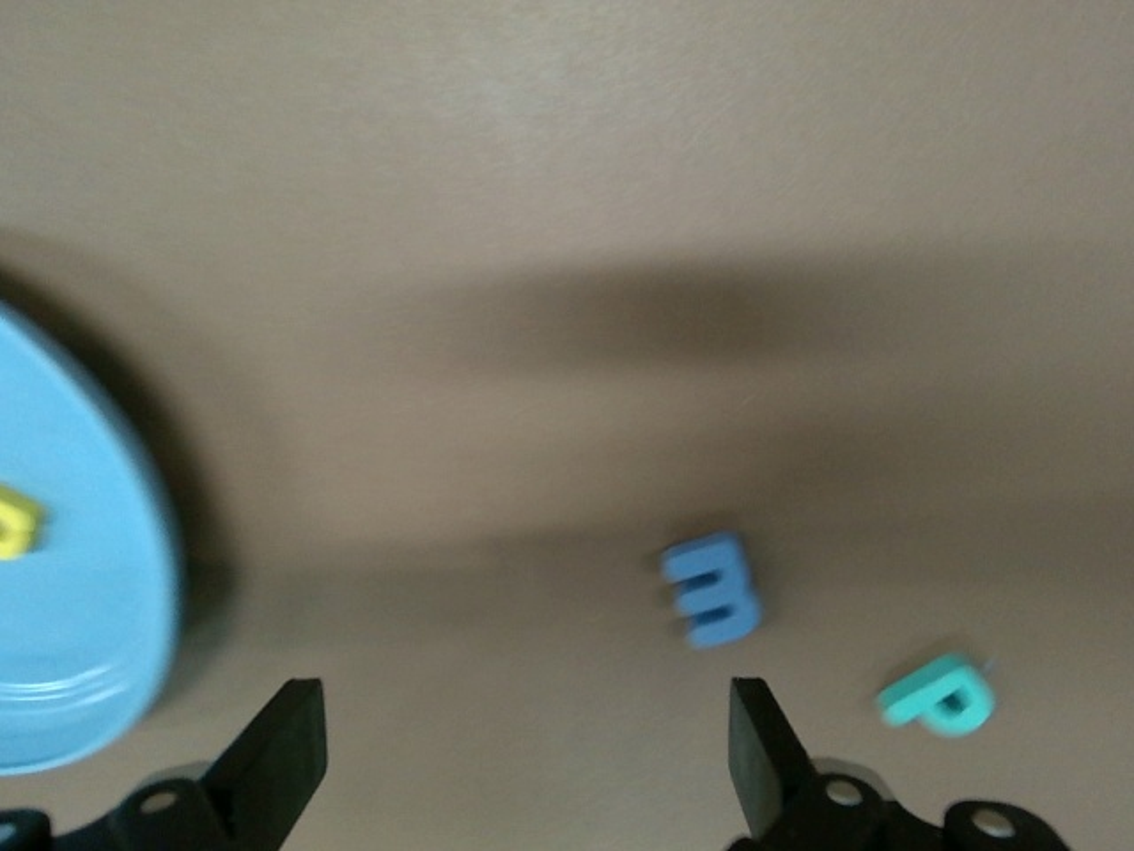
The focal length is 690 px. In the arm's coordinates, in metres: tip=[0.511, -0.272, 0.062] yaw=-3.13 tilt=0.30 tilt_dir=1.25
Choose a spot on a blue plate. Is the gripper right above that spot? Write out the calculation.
Blue plate: at (89, 621)
Where the gripper would land: (561, 543)
Gap right in the picture ≈ -0.172 m
Gap up in the picture ≈ -0.032 m
Picture right, in the arm's axes = (cos(yaw), sin(yaw)) = (cos(-3.13), sin(-3.13)) = (-1.000, -0.012)
Picture up, in the arm's axes = (-sin(yaw), cos(yaw)) = (0.012, -1.000)
Move = gap right × picture right + gap up × picture up = -0.172 × (-1.000, -0.012) + (-0.032) × (0.012, -1.000) = (0.172, 0.034) m
Goal = tip + move = (0.511, -0.272) + (0.172, 0.034) = (0.683, -0.238) m
Length of the move = √(0.172² + 0.034²) = 0.175 m
Lined up (within 0.02 m)? 0.175 ≥ 0.02, so no
